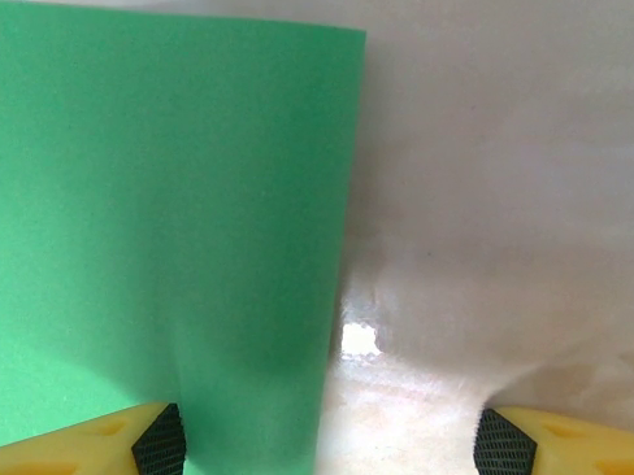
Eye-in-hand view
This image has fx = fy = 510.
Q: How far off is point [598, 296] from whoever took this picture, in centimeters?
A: 8 centimeters.
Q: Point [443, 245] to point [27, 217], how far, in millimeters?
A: 75 millimeters.
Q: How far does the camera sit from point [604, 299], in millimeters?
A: 77 millimeters.
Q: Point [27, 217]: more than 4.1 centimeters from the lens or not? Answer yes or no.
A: Yes.
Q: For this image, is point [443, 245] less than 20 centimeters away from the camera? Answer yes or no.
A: Yes.
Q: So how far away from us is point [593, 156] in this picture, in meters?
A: 0.07 meters.
